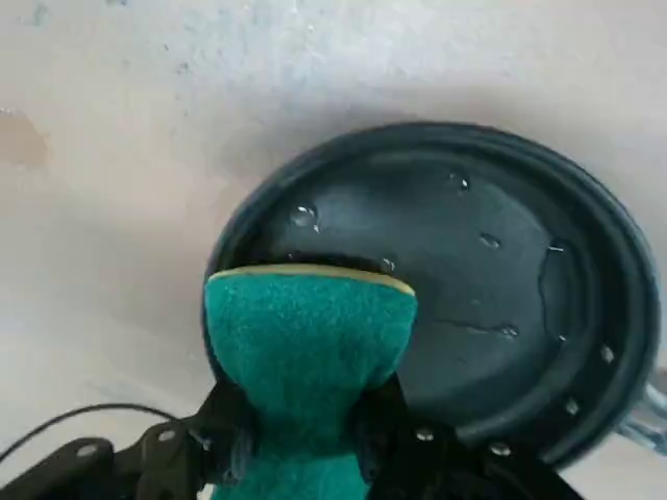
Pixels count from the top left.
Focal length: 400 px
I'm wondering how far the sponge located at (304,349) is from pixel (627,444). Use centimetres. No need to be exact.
My estimate is 16 centimetres.
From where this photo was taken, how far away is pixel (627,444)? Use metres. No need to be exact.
Pixel (627,444) sits about 0.18 metres away.
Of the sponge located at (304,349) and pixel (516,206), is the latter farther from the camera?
Yes
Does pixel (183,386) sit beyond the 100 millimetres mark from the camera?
Yes
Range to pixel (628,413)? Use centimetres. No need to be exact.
I'd estimate 15 centimetres.
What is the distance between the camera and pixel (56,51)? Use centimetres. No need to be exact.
15 centimetres from the camera.
